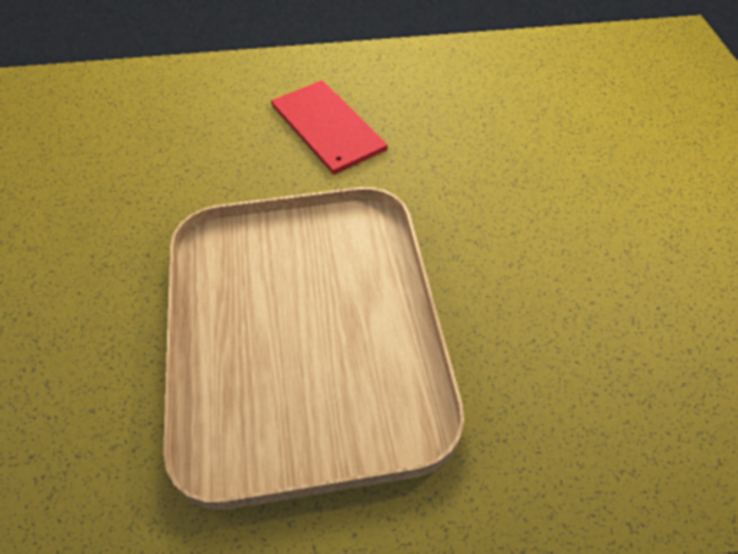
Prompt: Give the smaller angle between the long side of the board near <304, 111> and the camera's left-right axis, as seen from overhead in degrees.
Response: 57

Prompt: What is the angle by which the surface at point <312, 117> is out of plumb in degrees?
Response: 90

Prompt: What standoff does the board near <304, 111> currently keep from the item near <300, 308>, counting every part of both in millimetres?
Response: 44

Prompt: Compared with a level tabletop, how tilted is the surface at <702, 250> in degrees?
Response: 0

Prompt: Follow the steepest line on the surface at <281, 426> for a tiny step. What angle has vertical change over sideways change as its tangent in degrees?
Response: 0

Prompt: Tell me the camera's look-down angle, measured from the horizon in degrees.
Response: 54

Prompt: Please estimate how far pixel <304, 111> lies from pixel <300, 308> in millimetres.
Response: 292

